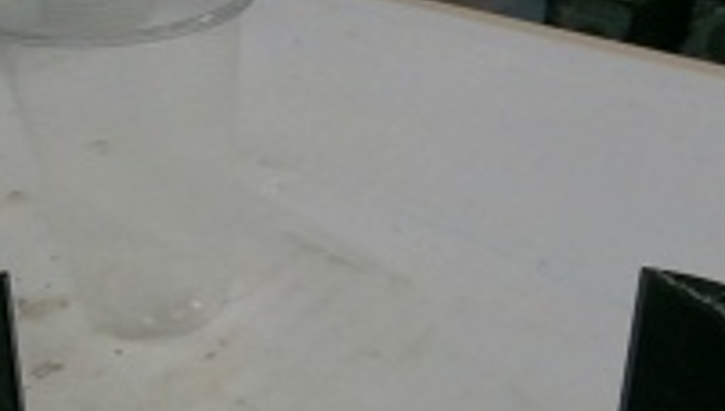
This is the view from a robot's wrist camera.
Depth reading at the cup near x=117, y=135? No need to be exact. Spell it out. seven inches
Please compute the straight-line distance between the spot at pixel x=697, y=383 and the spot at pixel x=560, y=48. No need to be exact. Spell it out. fourteen inches
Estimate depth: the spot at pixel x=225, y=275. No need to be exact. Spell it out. nine inches
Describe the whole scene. A transparent cup stands on the left of a whitish surface marked with brownish stains and smudges. Dark gripper parts show at the lower left and lower right edges. Beyond the surface's light brown edge, the top right corner is dark and blurry.
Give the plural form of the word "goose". Geese
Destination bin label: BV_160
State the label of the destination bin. The destination bin's label is BV_160.
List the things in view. A clear cup, a pale stained surface, and two dark gripper fingers at the edges are in view.
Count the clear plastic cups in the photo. There is one clear plastic cup.
